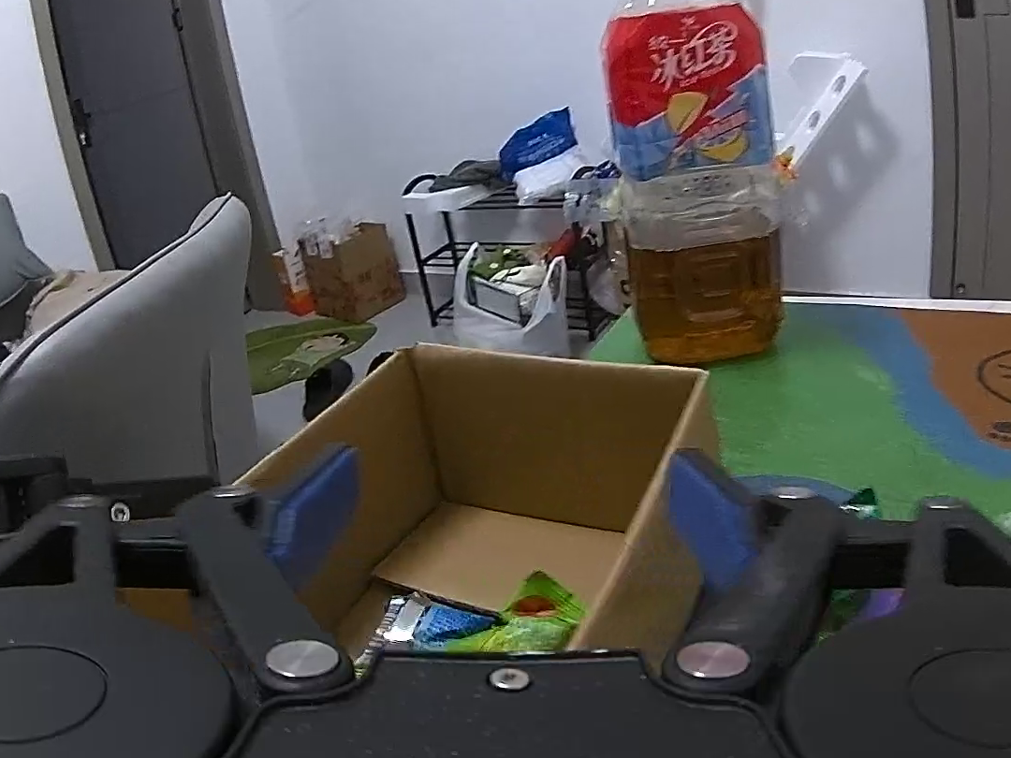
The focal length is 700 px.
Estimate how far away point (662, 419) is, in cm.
28.5
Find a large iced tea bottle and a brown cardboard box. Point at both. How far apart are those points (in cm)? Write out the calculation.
Large iced tea bottle: at (684, 51), depth ≈ 39.7 cm
Brown cardboard box: at (351, 284), depth ≈ 251.8 cm
Difference in the image plane ≈ 69.4 cm
Depth difference = 251.8 - 39.7 = 212.1 cm
Total distance = √(difference in the image plane² + depth difference²) = √(69.4² + 212.1²) = 223.2 cm
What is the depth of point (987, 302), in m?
0.459
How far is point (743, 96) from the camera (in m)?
0.400
